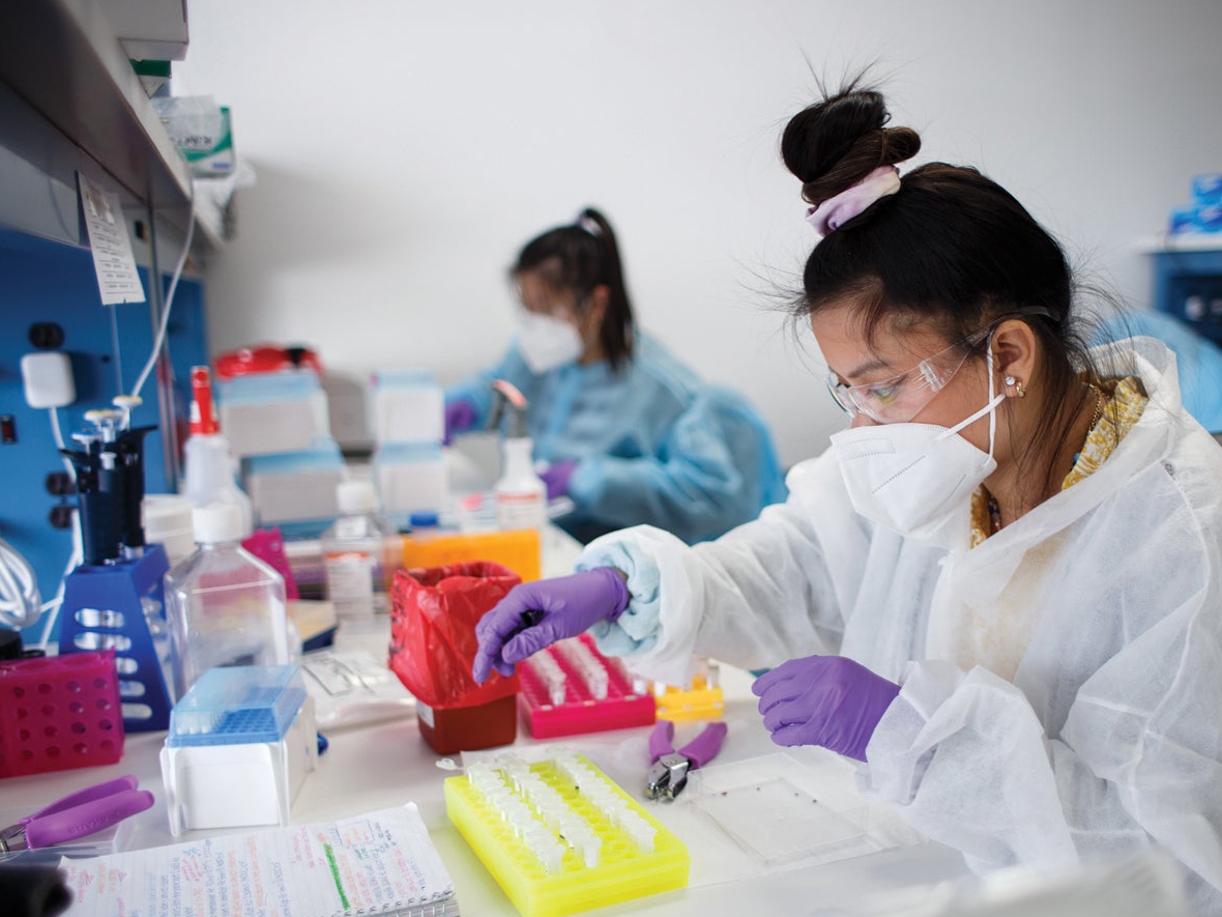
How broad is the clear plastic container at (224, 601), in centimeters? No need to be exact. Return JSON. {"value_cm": 10}
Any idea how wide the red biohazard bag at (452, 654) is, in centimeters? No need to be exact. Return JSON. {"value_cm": 9}
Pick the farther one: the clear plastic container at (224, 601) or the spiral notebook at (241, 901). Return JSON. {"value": "clear plastic container"}
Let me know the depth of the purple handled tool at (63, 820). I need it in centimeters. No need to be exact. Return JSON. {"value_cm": 85}
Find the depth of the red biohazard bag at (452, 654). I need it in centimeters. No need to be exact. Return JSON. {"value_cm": 98}
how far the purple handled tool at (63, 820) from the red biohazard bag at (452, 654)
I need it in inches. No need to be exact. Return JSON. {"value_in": 11}
